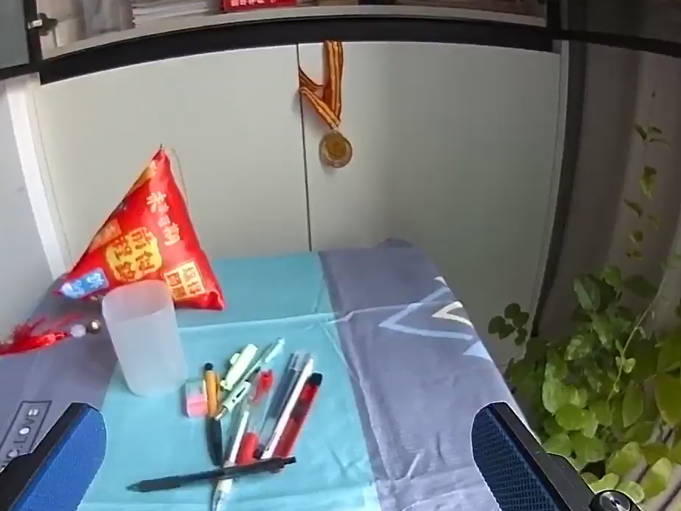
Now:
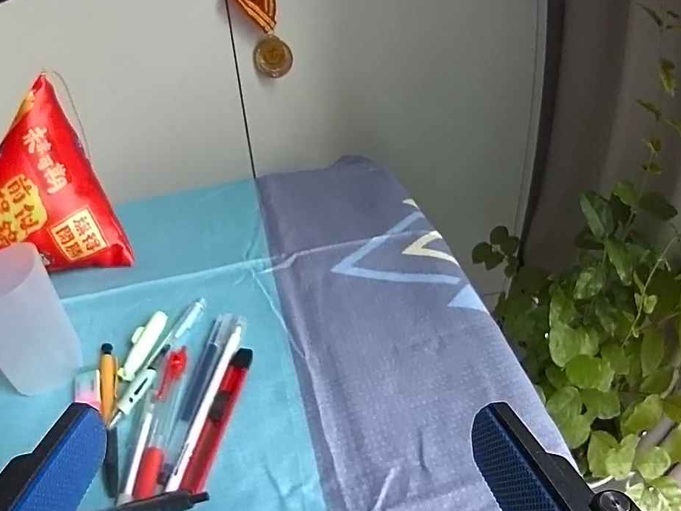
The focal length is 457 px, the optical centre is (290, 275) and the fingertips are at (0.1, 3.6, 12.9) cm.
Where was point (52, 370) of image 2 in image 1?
[165, 378]
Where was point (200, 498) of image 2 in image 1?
[288, 462]
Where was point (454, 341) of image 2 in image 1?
[466, 378]
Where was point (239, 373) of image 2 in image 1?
[313, 388]
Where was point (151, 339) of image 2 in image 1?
[245, 362]
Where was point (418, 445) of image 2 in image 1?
[436, 441]
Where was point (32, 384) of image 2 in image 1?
[146, 388]
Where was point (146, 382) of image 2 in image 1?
[244, 390]
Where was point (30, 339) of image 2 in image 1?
[154, 353]
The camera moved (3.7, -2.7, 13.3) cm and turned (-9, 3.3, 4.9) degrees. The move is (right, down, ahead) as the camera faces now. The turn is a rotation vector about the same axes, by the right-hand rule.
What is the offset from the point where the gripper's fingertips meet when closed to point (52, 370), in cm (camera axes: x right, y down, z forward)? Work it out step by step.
Match in image 1: (165, 378)
Lens distortion: too large to triangulate
Depth by eye: about 30.3 cm
Right of the camera: about -17.7 cm
Down from the camera: about 7.1 cm
From the fingertips = (right, down, depth) - fingertips = (-17.7, 7.1, 30.3) - (0.1, 3.6, 12.9) = (-17.8, 3.5, 17.4) cm
Between the fingers? no
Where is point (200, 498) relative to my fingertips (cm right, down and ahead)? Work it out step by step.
Match in image 1: (288, 462)
Lens distortion: significant, but it mostly cancels in the depth
With the camera's turn undone = (288, 462) rotated by (9, -3.3, -4.9) degrees = (275, 383)
Parallax in y = 383 - 498 = -115 px
Pixels from centre = 383 - 275 = 108 px
Depth = (focal length * move down - pixels from centre * move ahead) / parallax = (457 * (-2.7) - 108 * 13.3) / (-115) = (-1233.9 - 1436.4) / (-115) = -2670.3 / (-115) = 23.2 cm
Right of the camera: about -5.1 cm
Down from the camera: about 12.6 cm
From the fingertips = (right, down, depth) - fingertips = (-5.1, 12.6, 23.2) - (0.1, 3.6, 12.9) = (-5.2, 9.0, 10.3) cm
Between the fingers? no
